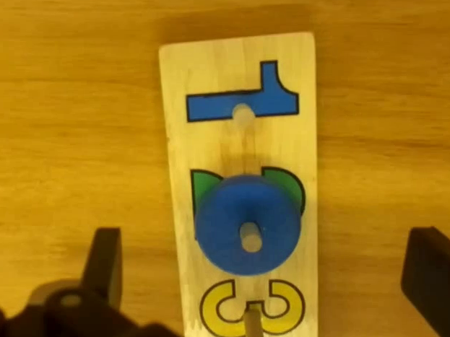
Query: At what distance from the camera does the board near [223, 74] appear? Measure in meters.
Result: 0.188
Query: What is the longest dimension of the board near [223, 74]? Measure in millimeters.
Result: 102
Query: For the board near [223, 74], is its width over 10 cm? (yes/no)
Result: No
